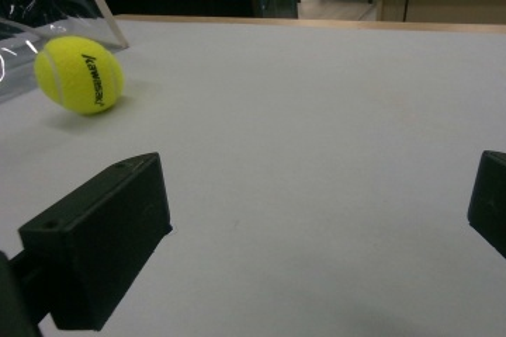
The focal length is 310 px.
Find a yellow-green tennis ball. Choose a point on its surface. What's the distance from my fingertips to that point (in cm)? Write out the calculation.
Where the fingertips would meet: at (320, 186), depth ≈ 11.2 cm
Yellow-green tennis ball: at (78, 72), depth ≈ 25.2 cm
Ahead = object depth - fingertip depth = 25.2 - 11.2 = 14.0 cm
Right of the fingertips ≈ -19.0 cm
Down from the fingertips ≈ -8.6 cm
Total distance = sqrt(ahead^2 + right^2 + down^2) = sqrt(14.0^2 + (-19.0)^2 + (-8.6)^2) = 25.1 cm
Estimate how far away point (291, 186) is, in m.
0.191
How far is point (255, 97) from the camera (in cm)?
28.5
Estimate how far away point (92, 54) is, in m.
0.260
